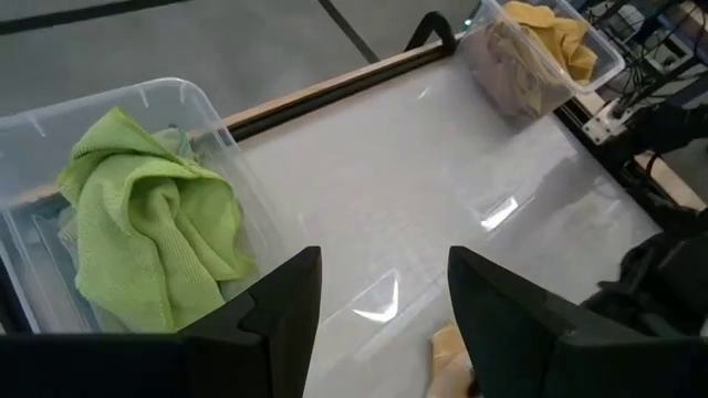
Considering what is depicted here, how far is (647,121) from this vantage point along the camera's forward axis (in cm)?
64.3

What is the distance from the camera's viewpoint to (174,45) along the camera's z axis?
1.594 m

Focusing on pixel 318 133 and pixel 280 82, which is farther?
pixel 280 82

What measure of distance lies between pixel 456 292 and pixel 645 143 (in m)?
0.776

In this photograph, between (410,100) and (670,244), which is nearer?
(670,244)

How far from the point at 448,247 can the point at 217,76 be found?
1.436 meters

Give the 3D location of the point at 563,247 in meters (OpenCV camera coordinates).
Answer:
(0.355, 0.077, 0.611)

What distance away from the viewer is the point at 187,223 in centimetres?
29.3

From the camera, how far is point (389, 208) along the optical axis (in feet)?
1.775

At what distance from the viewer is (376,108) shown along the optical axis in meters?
0.619

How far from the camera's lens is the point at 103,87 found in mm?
1411

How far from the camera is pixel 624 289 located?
1.171ft

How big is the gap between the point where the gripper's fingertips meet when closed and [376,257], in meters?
0.396

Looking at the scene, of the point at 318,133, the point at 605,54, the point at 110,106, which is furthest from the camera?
the point at 605,54

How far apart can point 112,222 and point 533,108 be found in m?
0.659

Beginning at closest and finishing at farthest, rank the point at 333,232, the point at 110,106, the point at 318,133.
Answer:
the point at 110,106
the point at 333,232
the point at 318,133

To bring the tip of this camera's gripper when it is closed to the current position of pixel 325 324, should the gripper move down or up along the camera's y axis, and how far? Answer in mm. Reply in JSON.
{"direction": "down", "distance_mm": 133}

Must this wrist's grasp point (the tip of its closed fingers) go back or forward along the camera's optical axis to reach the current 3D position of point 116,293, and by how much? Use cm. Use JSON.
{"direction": "forward", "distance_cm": 14.8}

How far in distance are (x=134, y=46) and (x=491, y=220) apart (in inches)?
65.54

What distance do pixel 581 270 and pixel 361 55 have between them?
1.624 m

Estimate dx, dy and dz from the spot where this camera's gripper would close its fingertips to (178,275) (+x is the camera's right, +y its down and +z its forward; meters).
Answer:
(-0.148, 0.038, 0.167)

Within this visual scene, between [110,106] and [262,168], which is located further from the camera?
[262,168]

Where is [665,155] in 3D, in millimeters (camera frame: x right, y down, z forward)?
(724, -109, 830)

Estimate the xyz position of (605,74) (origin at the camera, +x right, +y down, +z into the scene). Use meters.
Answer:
(0.429, -0.219, 0.610)

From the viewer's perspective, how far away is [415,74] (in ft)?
2.247

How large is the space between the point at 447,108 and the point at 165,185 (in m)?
0.530

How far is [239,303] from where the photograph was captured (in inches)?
2.69
